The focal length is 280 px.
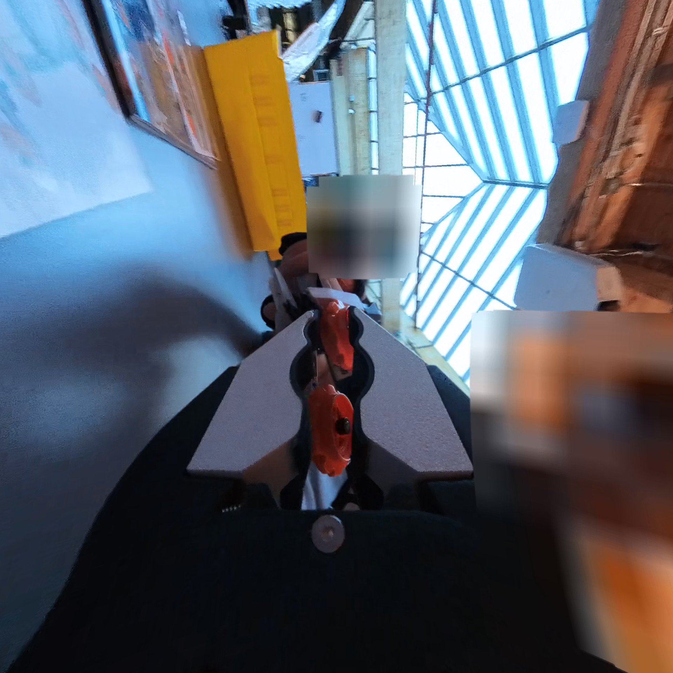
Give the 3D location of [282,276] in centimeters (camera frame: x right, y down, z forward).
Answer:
(-4.0, -4.4, 20.7)

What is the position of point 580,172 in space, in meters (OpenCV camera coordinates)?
(1.786, -1.203, 2.069)

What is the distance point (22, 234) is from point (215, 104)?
0.44 metres

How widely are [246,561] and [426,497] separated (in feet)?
0.12

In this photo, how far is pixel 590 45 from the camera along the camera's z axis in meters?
1.82

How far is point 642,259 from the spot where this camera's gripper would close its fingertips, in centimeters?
324.4

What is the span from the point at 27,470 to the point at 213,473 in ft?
0.16

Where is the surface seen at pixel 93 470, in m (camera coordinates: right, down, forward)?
(-0.077, 0.042, 0.089)

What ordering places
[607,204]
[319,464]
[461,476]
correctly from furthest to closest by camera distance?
[607,204], [319,464], [461,476]

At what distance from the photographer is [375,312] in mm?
237

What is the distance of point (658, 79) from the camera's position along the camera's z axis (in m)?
1.77

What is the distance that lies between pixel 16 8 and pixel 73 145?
3.7cm

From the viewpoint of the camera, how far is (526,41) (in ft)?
14.70

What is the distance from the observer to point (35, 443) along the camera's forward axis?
2.88 inches

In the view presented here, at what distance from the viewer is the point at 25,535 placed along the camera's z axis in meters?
0.07

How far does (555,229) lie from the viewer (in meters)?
2.31

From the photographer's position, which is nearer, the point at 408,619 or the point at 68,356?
the point at 408,619

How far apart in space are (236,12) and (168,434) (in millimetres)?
4984

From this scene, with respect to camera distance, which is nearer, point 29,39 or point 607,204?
point 29,39

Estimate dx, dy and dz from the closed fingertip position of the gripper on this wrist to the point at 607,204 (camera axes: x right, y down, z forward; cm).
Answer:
(213.0, -102.6, 206.8)

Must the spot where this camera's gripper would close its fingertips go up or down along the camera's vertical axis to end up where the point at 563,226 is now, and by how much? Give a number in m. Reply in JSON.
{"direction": "up", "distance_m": 0.854}

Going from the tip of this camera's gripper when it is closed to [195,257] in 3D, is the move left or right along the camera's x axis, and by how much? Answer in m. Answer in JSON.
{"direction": "left", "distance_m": 0.105}

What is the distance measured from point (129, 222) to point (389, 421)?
0.15 meters

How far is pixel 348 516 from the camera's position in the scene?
52 mm

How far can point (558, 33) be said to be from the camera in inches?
158.32

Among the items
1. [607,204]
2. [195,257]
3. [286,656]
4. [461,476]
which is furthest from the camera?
[607,204]

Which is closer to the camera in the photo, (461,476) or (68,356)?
(461,476)
